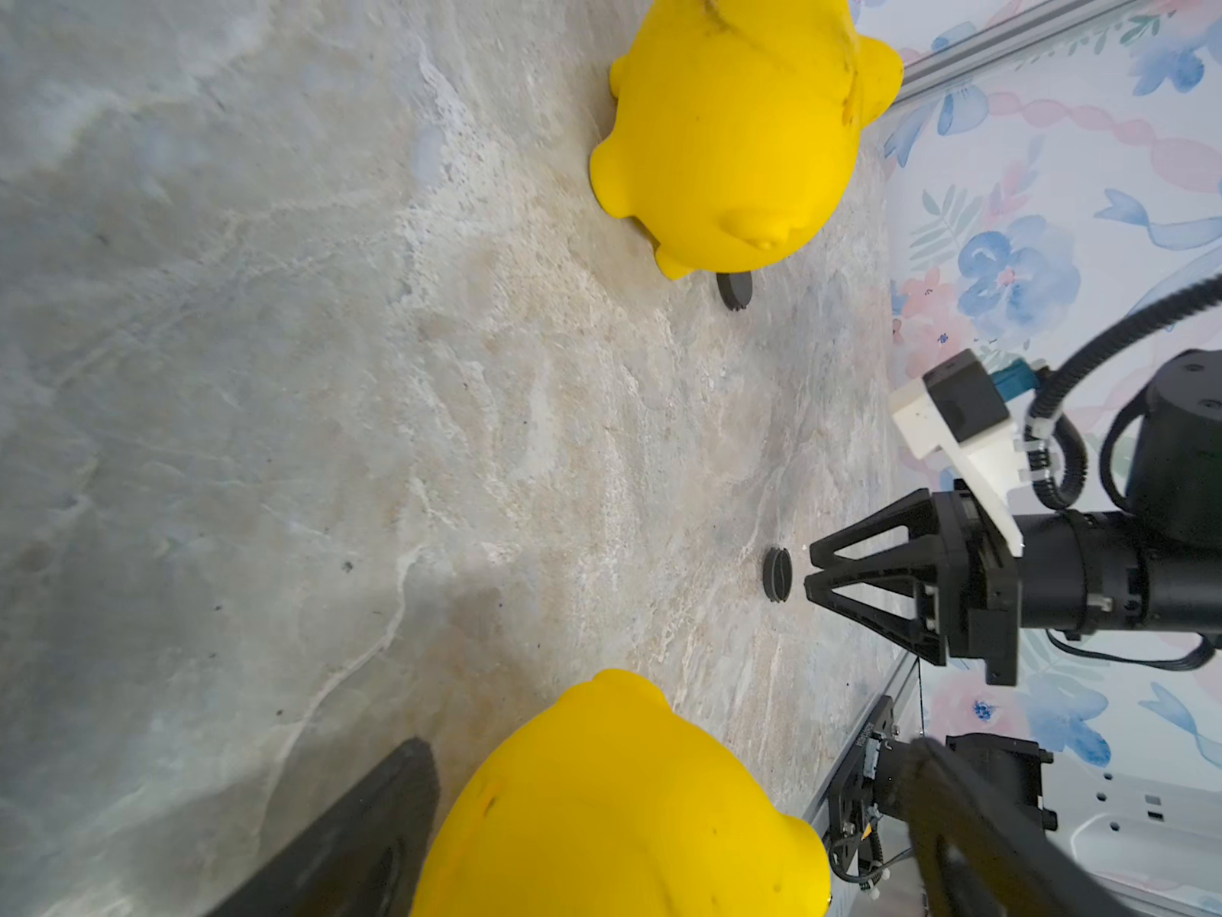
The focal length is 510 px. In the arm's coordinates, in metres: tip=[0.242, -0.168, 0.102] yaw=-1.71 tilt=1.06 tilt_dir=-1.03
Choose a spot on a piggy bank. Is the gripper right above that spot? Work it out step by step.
Piggy bank: at (752, 87)
Where the gripper would land: (415, 677)
Offset right in the image ≈ 0.065 m
Offset up in the image ≈ 0.181 m
Image right, in the arm's axes = (cos(yaw), sin(yaw)) = (cos(-1.71), sin(-1.71)) = (-0.139, -0.990)
Image up, in the arm's axes = (-sin(yaw), cos(yaw)) = (0.990, -0.139)
Move = offset right × image right + offset up × image up = 0.065 × (-0.139, -0.990) + 0.181 × (0.990, -0.139) = (0.170, -0.090) m
Goal = tip + move = (0.242, -0.168) + (0.170, -0.090) = (0.412, -0.258) m
Distance to move = √(0.170² + (-0.090)²) = 0.192 m
Lined up (within 0.02 m)? 0.192 ≥ 0.02, so no
